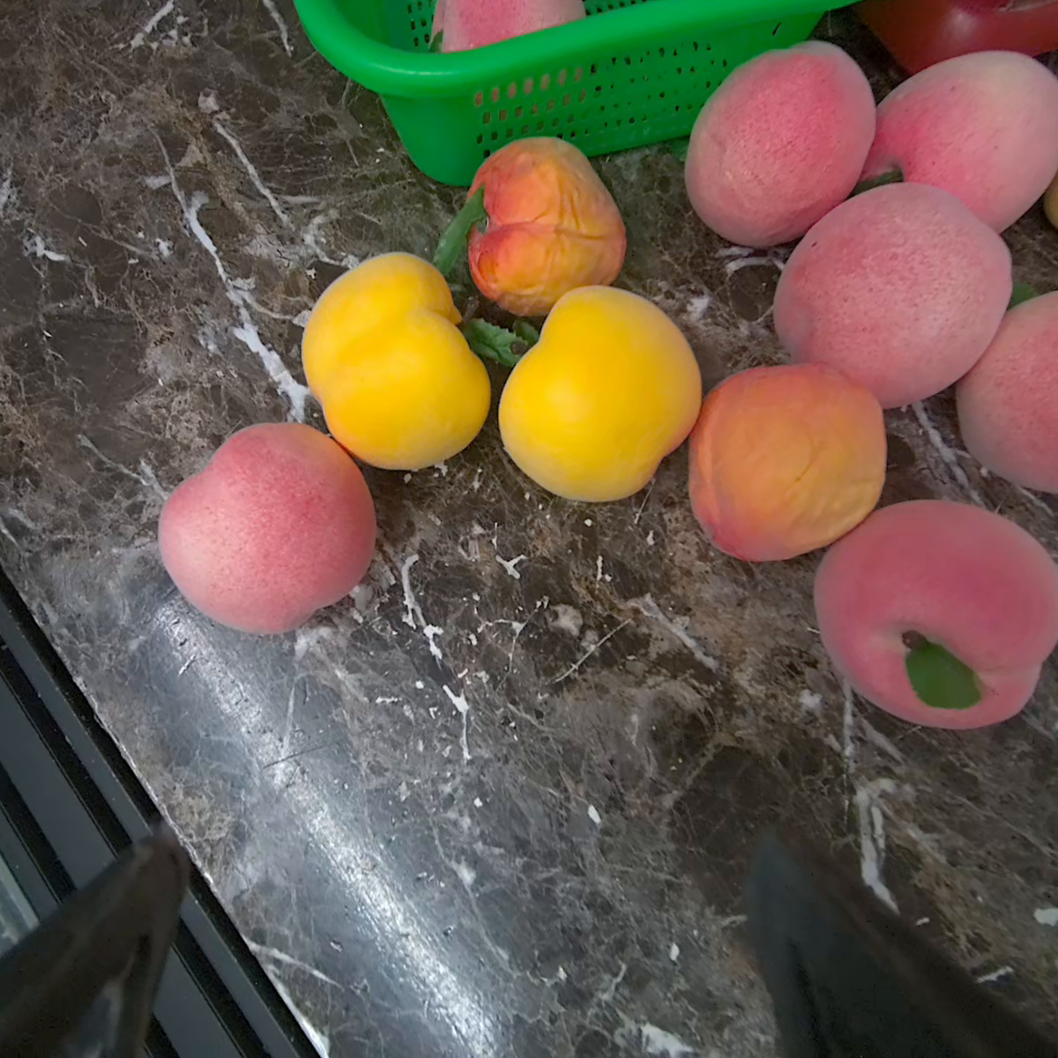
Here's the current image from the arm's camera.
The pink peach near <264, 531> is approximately 3.1 in in width.
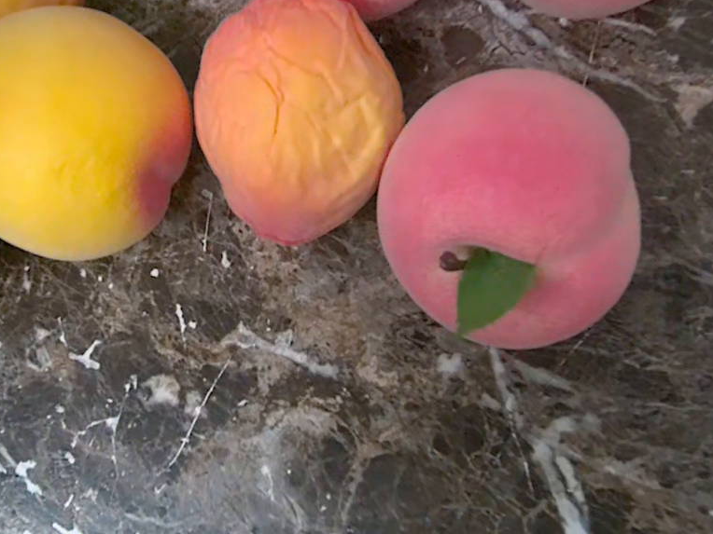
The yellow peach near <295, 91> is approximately 2.5 in in width.
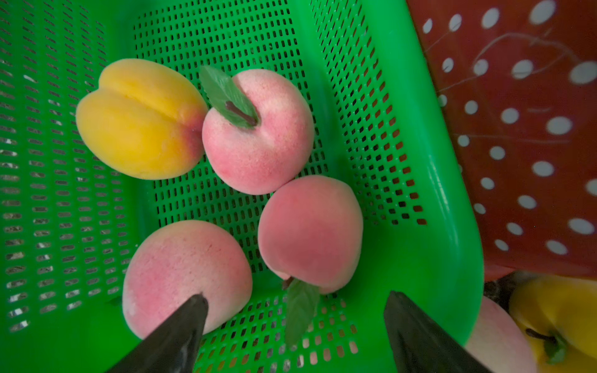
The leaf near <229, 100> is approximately 0.7 in in width.
